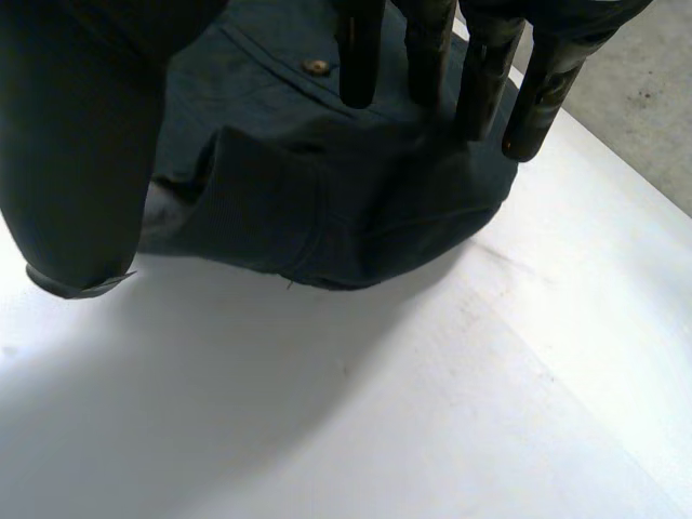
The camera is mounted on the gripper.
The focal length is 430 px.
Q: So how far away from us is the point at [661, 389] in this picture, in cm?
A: 24.9 cm
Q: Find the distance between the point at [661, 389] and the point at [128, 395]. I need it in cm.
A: 28.3 cm
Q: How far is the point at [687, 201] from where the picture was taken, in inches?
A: 23.2 in
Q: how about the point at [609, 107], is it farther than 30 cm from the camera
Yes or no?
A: Yes
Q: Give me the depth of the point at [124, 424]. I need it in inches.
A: 4.7 in
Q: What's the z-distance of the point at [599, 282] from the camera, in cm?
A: 30.0 cm
